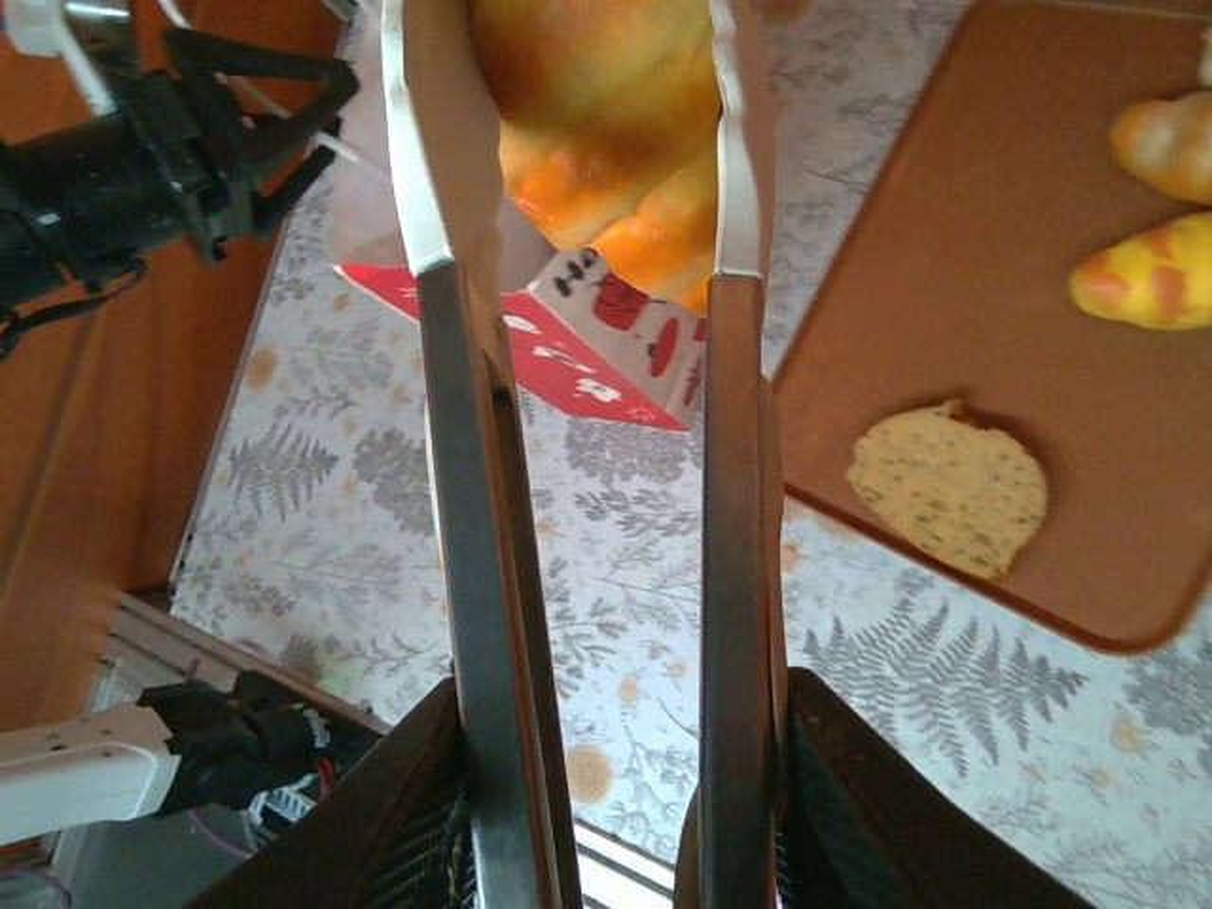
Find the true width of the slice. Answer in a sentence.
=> It measures about 11 cm.
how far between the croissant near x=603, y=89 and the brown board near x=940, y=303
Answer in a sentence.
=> The distance is about 41 cm.
